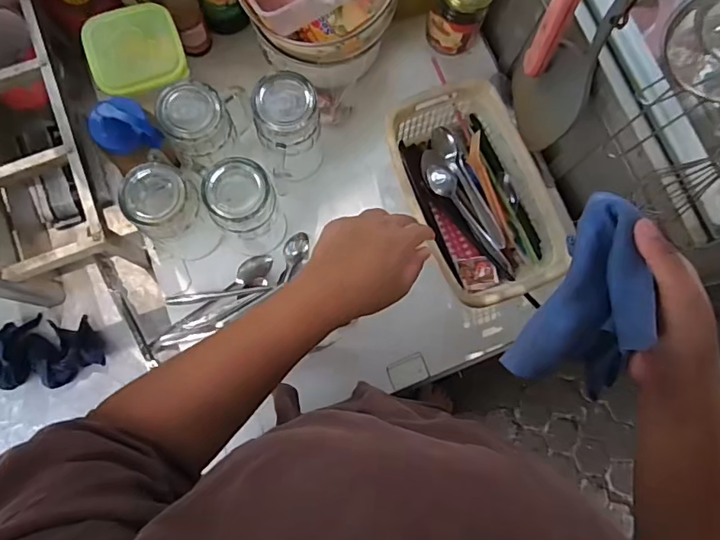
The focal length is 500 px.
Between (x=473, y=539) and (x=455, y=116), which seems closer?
(x=473, y=539)

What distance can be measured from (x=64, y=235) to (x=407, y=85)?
0.469 metres

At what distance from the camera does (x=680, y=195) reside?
44.7 cm

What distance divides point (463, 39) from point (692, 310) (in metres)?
0.447

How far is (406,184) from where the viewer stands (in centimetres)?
56.9

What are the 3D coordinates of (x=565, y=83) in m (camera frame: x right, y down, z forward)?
(0.209, -0.189, 0.508)

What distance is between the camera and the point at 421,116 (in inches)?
24.02

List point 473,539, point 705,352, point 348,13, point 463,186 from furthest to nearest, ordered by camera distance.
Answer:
point 463,186 > point 348,13 > point 705,352 > point 473,539

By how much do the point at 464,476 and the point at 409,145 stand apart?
0.450 meters

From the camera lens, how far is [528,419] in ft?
4.621

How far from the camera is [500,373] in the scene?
1.432 metres

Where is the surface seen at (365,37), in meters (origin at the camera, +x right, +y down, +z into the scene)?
(0.006, -0.258, 0.554)

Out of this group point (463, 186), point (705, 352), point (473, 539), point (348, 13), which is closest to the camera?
point (473, 539)

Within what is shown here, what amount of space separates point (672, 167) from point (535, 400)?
1.103 meters

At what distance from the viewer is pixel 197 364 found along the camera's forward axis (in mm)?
384

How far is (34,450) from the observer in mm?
319

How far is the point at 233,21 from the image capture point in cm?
62.6

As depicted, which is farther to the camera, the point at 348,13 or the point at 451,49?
the point at 451,49

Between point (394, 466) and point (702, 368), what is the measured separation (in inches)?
8.91

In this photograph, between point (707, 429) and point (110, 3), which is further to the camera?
point (110, 3)

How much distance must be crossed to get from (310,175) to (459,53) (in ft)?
0.831

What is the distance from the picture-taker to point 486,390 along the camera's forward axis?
143.4 cm

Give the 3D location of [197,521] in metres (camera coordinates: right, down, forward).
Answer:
(-0.077, 0.119, 0.238)
